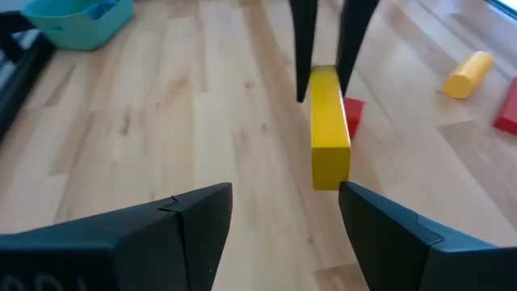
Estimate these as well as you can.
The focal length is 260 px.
> How far is the yellow block seen at (329, 129) laterally from where the fingertips are?
Right by 20 millimetres
> How far is the red block seen at (354, 104) laterally from where the fingertips are?
Right by 86 millimetres
> how far forward along the approach axis is the yellow block seen at (329, 129) relative to the finger tips
15 millimetres
> Quick one: depth of the red block seen at (354, 104)?
271 millimetres
> Tell me whether the hand should shift up or down, as the wrist camera sees it, to point at the yellow block seen at (329, 129).
Up
